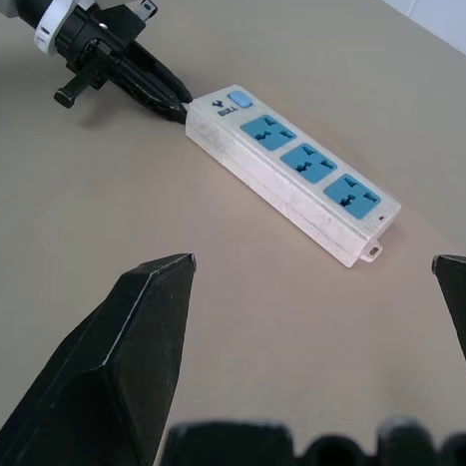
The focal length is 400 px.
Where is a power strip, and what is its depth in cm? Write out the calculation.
Location: (305, 182)
Edges: (193, 101), (378, 238)
Span in pixels = √((378 − 193)² + (238 − 101)²) = 230 px
Physical span ≈ 17.9 cm
Distance = focal length × physical span / span in pixels = 400 × 17.9 / 230 = 31.1 cm
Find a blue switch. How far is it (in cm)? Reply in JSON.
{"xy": [236, 96], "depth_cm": 33.7}
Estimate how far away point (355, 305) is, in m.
0.278
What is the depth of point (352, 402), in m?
0.232
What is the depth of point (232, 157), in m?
0.312
